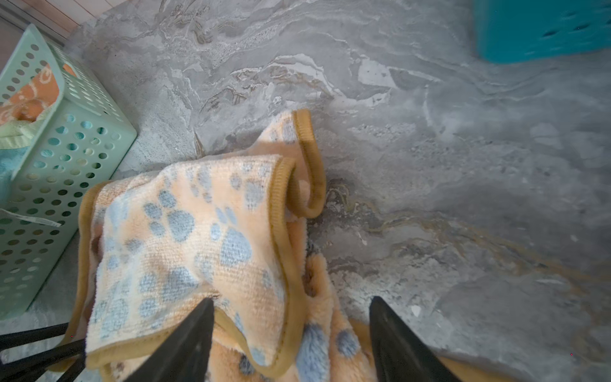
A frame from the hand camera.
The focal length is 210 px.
Which way should the camera pan to push the teal basket at column 81, row 144 further from the centre of the view, left or right?
Right.
Which side of the image is free of the teal basket at column 81, row 144, right or left?
Right.
